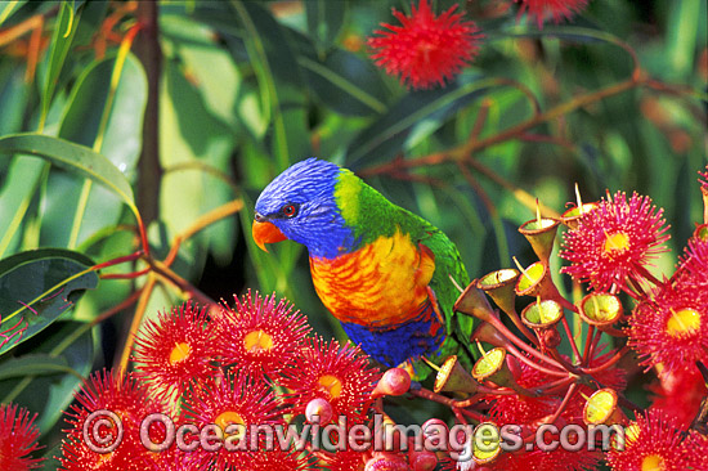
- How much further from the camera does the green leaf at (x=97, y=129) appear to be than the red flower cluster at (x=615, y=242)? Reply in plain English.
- The depth offset of the green leaf at (x=97, y=129) relative to the red flower cluster at (x=615, y=242) is 20.5 centimetres.
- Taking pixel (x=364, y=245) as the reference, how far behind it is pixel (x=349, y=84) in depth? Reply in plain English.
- The additional distance from the camera to pixel (x=349, y=84), beyond pixel (x=364, y=245), is 20.5 centimetres.
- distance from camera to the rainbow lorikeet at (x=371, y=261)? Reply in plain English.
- The rainbow lorikeet at (x=371, y=261) is at a depth of 52.7 centimetres.
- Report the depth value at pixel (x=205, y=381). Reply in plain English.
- The range from the camera to pixel (x=205, y=381) is 48.7 centimetres.
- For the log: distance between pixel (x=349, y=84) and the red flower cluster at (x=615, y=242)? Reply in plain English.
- Measured point to point, pixel (x=349, y=84) and the red flower cluster at (x=615, y=242) are 32.1 centimetres apart.
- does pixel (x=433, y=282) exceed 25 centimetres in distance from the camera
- Yes.
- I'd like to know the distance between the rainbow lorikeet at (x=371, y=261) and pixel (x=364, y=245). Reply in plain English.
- As the crow flies, the rainbow lorikeet at (x=371, y=261) to pixel (x=364, y=245) is 0.9 centimetres.
